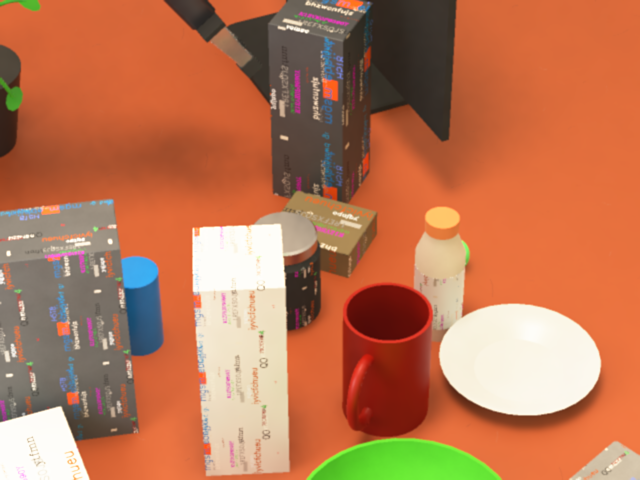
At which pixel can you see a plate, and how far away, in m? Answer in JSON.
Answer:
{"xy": [519, 359], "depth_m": 1.521}

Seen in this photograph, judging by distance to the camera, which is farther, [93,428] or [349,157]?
[349,157]

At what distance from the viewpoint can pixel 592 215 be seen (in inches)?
66.33

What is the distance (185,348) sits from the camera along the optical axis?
1.540 m

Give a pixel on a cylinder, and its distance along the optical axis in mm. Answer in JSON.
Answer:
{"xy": [143, 305], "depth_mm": 1494}

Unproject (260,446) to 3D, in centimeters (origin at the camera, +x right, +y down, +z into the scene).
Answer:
(-4.9, 17.0, 140.1)

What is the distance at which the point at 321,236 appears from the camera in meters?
1.614

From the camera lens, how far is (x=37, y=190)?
1.719 m

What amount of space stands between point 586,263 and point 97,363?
1.648 ft

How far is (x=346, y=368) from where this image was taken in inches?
56.39

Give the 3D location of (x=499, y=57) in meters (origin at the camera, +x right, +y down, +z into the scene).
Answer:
(0.201, -0.205, 1.902)

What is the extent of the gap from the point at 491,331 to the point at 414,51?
11.45 inches

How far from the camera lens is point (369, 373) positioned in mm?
1410

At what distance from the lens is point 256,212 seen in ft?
5.547

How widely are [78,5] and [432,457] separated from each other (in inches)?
33.17

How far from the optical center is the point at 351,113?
163.6 centimetres

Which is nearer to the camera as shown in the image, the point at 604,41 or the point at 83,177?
the point at 83,177

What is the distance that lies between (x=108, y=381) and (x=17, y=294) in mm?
124

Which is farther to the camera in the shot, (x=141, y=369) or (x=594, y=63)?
(x=594, y=63)
